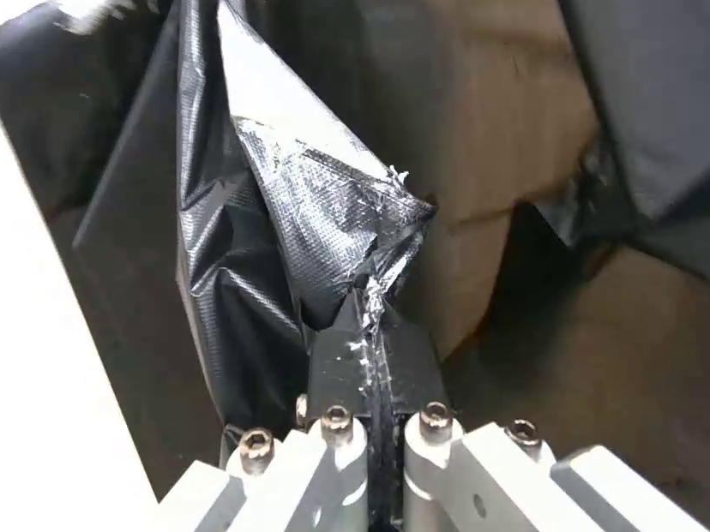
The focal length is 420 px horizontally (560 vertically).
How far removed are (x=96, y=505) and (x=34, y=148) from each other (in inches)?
9.17

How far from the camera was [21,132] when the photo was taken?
206 millimetres

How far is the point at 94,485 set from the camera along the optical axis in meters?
0.322

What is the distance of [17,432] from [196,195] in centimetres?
25.7

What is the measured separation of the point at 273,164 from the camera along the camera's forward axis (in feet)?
0.451

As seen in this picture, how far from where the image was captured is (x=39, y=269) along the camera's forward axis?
0.254 meters

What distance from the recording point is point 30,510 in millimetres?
304

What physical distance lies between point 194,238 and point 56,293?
0.189m

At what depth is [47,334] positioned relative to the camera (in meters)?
0.271

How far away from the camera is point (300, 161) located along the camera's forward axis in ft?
0.449

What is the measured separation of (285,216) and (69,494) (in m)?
0.311

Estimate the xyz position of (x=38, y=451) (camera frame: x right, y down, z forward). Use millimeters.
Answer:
(-237, 104, 294)

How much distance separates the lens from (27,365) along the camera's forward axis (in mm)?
272

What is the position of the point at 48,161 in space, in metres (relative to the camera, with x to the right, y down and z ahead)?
(-0.164, -0.042, 0.215)

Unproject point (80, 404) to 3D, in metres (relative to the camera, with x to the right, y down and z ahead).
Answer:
(-0.206, 0.078, 0.297)

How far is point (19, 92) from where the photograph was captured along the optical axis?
19.8cm
